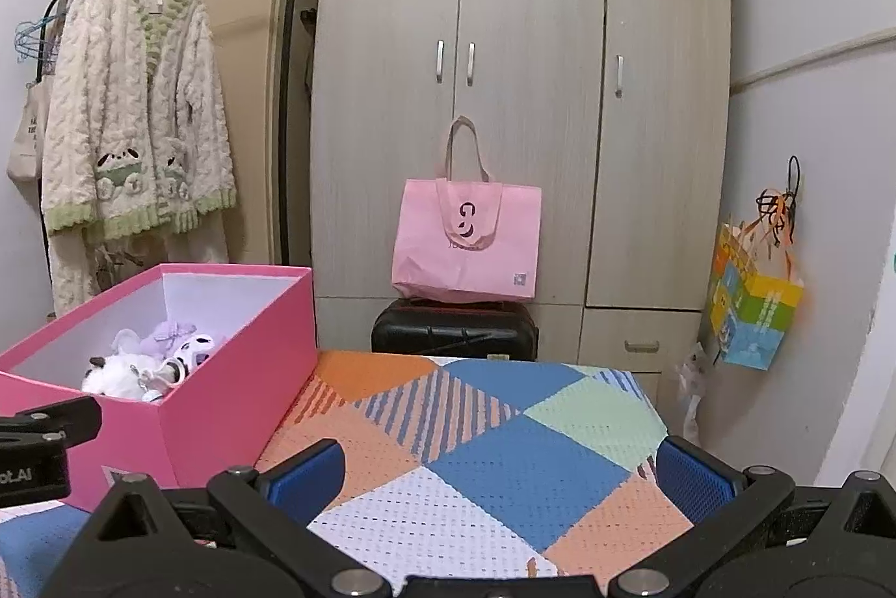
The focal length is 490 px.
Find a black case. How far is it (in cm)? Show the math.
Location: (454, 331)
Opposite edges: (374, 324), (539, 332)
Span in the image = sqrt((539 - 374)^2 + (332 - 324)^2) = 165 px
Actual span ≈ 36.2 cm
Distance = focal length * actual span / span in the image = 490 * 36.2 / 165 = 107.5 cm
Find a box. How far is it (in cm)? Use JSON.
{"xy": [201, 396], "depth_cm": 25.9}
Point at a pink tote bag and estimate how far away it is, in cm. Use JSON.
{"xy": [467, 246], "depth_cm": 105.4}
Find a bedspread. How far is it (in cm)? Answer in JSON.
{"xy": [506, 455], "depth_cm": 39.1}
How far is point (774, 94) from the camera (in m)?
0.888
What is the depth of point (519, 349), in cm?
103.7
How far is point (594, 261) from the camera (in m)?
1.209
